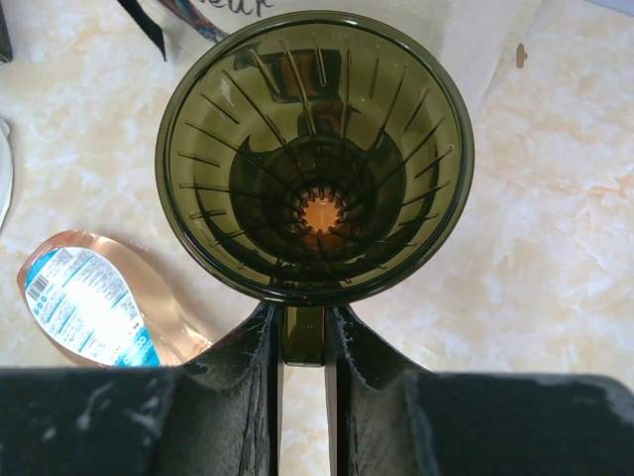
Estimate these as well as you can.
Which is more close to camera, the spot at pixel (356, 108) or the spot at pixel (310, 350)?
the spot at pixel (310, 350)

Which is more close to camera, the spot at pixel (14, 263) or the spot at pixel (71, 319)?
the spot at pixel (71, 319)

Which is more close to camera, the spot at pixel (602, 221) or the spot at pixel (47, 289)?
the spot at pixel (47, 289)

